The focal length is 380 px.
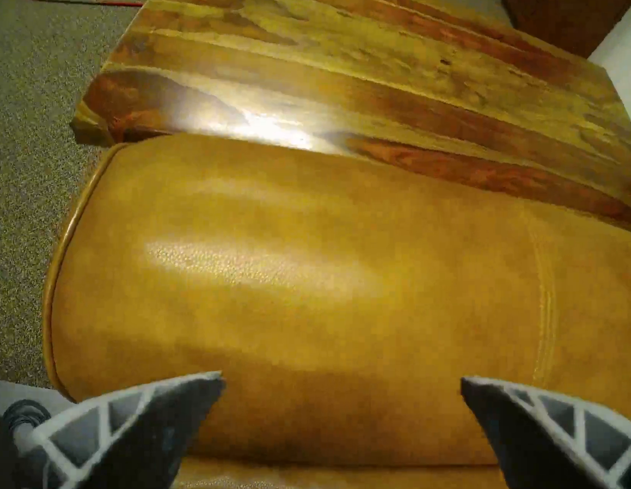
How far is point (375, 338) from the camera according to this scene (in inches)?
9.32

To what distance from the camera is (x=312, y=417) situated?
0.234 m

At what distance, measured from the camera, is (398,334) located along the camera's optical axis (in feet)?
0.786

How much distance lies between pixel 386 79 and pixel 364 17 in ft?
0.654

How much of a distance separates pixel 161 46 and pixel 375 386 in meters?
0.622

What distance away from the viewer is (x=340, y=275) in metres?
0.243

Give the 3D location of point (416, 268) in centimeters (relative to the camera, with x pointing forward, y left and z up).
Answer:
(25.5, -7.0, -1.5)

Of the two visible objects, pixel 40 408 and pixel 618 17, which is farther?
pixel 618 17

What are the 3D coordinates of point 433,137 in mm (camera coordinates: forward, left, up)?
(628, -199, 186)

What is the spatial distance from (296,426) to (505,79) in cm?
84.5

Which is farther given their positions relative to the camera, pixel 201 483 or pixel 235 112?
pixel 235 112

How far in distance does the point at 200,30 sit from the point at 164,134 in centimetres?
24.7

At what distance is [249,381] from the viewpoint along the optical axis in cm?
22.5

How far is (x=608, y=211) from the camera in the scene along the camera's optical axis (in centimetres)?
65.7

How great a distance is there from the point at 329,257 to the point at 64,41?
1527 mm

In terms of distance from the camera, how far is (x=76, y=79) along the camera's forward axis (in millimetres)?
1155

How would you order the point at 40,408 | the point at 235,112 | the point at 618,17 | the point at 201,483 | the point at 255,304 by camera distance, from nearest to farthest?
the point at 255,304, the point at 201,483, the point at 235,112, the point at 40,408, the point at 618,17

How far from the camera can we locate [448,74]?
0.729 m

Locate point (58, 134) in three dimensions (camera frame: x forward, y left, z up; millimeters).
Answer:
(1043, 749, 326)

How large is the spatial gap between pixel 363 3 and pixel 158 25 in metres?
0.433

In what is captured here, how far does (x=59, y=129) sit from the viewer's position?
105.3 cm

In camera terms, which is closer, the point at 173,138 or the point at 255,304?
the point at 255,304

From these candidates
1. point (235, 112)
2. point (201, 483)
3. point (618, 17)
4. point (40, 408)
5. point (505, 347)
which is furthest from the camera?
point (618, 17)
